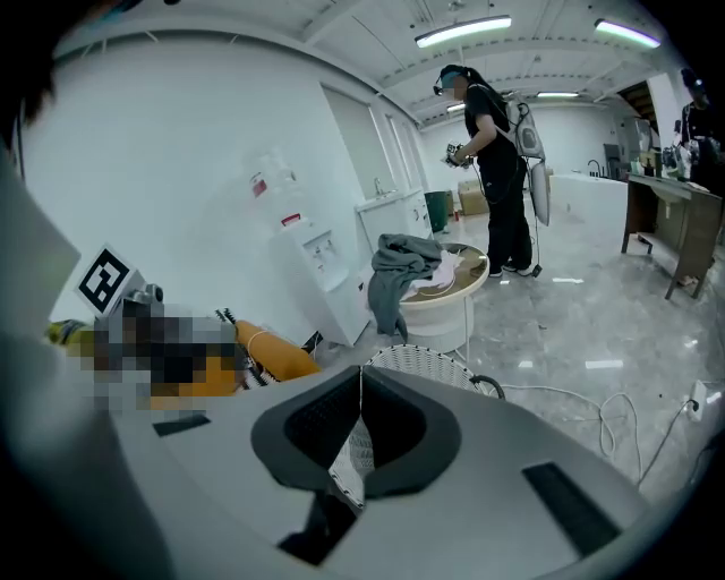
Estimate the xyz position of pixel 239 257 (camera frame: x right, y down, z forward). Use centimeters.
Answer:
(-68.9, -15.1, 83.0)

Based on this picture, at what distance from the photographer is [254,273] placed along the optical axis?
897mm

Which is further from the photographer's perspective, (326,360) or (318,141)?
(318,141)

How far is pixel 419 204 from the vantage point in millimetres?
1872

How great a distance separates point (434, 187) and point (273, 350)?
562.9 cm

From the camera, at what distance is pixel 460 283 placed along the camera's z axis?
0.578 m

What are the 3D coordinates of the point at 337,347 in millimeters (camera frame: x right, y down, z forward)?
(-186, 444, 1169)

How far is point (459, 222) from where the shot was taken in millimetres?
2819

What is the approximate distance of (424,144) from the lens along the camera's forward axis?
13.577 ft

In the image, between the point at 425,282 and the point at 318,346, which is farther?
the point at 318,346

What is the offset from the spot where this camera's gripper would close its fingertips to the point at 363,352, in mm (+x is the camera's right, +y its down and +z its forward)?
(6, 380, 937)

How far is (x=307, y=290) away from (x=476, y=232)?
2449 mm

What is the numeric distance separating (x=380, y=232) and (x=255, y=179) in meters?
1.220

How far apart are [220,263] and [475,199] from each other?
3.940m

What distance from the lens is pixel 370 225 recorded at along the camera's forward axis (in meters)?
1.699

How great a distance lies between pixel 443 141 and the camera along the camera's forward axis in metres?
3.868

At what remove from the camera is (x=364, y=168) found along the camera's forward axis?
2.140 m

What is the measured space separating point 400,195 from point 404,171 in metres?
2.380

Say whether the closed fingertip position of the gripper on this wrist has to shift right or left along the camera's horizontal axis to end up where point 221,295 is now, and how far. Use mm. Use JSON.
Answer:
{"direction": "left", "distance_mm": 738}

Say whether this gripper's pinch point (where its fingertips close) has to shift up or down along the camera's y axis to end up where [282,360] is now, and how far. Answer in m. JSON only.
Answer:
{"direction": "down", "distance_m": 0.157}

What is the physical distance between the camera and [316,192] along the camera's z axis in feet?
4.161

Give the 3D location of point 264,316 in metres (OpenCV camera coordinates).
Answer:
(-0.593, 0.192, 0.939)

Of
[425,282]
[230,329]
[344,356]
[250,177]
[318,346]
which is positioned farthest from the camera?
[318,346]

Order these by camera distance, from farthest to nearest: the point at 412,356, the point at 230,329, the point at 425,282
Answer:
the point at 425,282, the point at 412,356, the point at 230,329

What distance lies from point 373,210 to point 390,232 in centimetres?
27.8

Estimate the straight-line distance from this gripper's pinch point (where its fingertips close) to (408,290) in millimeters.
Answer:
531

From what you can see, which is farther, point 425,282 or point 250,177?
point 250,177
